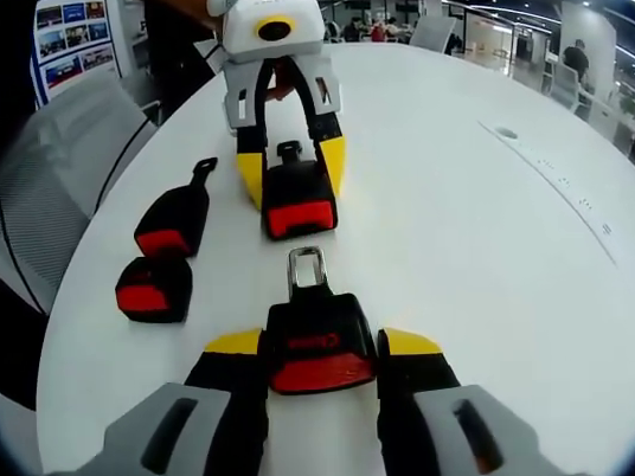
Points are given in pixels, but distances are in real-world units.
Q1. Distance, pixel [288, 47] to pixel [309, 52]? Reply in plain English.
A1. As the crow flies, pixel [288, 47] to pixel [309, 52] is 2.3 cm.

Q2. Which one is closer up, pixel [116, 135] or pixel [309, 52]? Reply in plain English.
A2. In the depth comparison of pixel [116, 135] and pixel [309, 52], the closer one is pixel [309, 52].

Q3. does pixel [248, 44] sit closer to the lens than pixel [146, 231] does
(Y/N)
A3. Y.

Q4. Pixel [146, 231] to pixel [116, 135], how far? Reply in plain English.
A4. In the real scene, pixel [146, 231] and pixel [116, 135] are separated by 37.6 cm, point to point.

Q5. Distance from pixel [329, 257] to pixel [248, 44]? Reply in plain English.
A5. A string stretched from pixel [248, 44] to pixel [329, 257] would measure 16.3 cm.

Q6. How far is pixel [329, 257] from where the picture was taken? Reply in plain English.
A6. Measured from the camera, pixel [329, 257] is 17.1 cm away.

